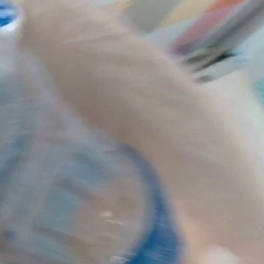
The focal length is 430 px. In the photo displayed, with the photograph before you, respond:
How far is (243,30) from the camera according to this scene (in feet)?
2.172

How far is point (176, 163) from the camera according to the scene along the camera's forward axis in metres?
0.198

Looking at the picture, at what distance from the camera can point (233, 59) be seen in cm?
68.3

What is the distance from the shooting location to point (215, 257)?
0.641ft

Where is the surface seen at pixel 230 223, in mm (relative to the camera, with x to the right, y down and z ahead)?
(41, 39, 187)

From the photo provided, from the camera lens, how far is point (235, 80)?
661 mm

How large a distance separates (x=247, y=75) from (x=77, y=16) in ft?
1.817

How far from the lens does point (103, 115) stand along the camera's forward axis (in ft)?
0.677

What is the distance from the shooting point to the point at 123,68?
0.185 m

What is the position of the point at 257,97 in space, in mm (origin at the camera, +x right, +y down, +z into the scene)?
(180, -49, 669)

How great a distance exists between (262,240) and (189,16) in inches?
15.67

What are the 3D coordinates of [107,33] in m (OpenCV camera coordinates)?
(-0.010, -0.038, 0.175)

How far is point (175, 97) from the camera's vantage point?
18.2 centimetres

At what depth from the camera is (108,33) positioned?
0.175m
